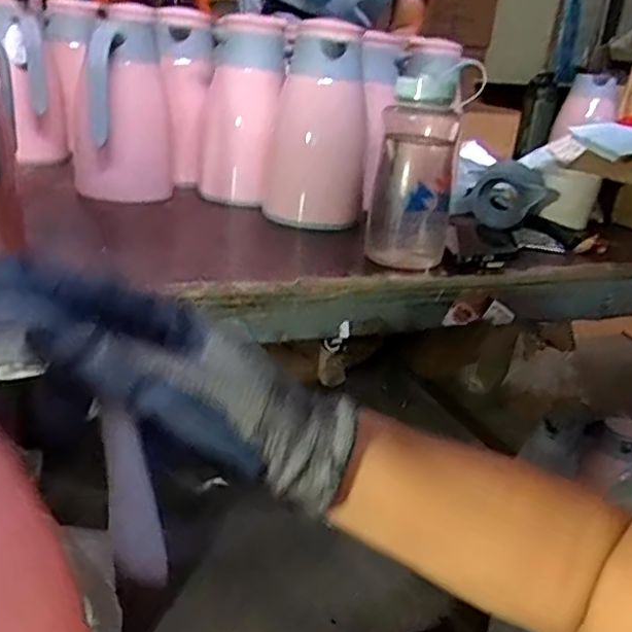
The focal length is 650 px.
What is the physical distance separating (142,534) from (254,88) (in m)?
0.723

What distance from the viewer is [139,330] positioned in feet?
0.928

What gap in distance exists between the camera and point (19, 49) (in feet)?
3.270

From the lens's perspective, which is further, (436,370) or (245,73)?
(436,370)

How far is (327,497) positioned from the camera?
11.94 inches

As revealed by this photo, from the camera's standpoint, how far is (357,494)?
319 mm

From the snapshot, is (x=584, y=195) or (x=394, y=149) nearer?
(x=394, y=149)

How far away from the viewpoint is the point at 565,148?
41.66 inches

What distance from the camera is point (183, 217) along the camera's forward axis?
896 millimetres

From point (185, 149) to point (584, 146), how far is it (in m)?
0.611

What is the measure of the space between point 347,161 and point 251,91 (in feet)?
0.528

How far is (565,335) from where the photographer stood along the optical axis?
33.44 inches

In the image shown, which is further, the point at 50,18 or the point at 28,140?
the point at 50,18

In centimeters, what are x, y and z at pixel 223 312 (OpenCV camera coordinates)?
(-8.6, -0.3, 60.9)

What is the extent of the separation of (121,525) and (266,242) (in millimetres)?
632

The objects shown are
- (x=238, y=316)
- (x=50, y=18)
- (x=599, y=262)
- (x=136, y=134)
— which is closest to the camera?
(x=238, y=316)

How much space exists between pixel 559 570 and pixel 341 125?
64.7 centimetres

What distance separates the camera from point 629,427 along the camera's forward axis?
1.374 metres

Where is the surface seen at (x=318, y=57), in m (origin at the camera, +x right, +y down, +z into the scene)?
(0.003, -0.316, 0.808)

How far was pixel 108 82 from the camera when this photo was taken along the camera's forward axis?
0.831 meters

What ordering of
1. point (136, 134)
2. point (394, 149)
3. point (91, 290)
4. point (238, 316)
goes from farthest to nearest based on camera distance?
1. point (136, 134)
2. point (394, 149)
3. point (238, 316)
4. point (91, 290)

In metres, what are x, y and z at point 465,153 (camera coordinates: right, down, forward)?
(0.312, -0.337, 1.365)

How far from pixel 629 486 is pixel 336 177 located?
21.40 inches
